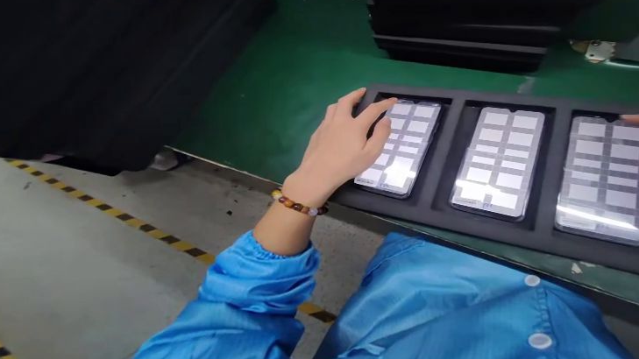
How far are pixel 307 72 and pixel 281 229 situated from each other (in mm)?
329

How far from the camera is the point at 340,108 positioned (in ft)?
1.097

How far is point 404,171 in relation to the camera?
0.315 metres

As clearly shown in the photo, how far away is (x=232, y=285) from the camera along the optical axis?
1.062 ft

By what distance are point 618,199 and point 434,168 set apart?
0.603 feet

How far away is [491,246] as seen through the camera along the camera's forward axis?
0.882 feet

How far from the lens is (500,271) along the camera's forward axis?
351 millimetres

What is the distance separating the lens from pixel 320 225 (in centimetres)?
119.6

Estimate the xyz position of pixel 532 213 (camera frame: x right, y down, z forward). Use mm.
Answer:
(212, 50, 243)

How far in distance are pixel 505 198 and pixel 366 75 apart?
1.026 ft

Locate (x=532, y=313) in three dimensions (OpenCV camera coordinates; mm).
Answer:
(221, 188, 271)

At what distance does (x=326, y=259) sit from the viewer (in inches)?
45.91

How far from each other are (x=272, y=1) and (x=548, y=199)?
629 mm

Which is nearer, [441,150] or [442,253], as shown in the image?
[441,150]

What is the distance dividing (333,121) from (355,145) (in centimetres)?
5.6

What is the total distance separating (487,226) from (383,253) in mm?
267

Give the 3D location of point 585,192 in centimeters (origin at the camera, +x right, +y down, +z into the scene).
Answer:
(26.6, 2.3, 22.7)

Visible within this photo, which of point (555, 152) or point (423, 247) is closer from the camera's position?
point (555, 152)

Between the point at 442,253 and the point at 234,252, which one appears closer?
the point at 234,252

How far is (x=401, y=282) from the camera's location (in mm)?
420

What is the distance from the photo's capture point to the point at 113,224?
1856 mm
